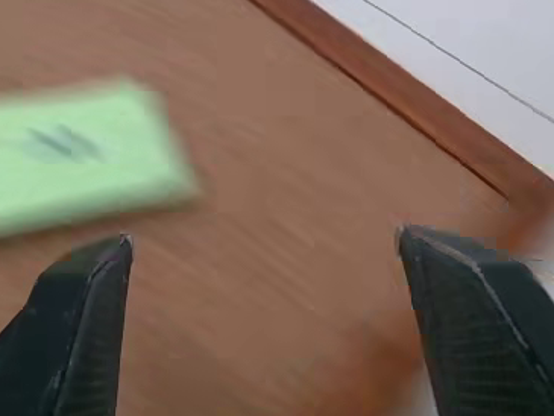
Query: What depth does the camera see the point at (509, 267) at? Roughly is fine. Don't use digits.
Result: Eight centimetres.
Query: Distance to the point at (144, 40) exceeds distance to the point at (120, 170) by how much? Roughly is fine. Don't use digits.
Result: Three centimetres.
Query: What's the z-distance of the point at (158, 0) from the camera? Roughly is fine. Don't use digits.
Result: Twenty-two centimetres.
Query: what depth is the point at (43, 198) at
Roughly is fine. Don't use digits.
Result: Sixteen centimetres.
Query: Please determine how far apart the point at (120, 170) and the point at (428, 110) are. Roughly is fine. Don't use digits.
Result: Eleven centimetres.
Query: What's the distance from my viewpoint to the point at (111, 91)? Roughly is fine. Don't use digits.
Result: Nineteen centimetres.
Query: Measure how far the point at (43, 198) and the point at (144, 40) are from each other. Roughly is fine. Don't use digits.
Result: Eight centimetres.
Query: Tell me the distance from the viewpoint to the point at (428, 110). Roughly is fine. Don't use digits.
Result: Twenty-two centimetres.
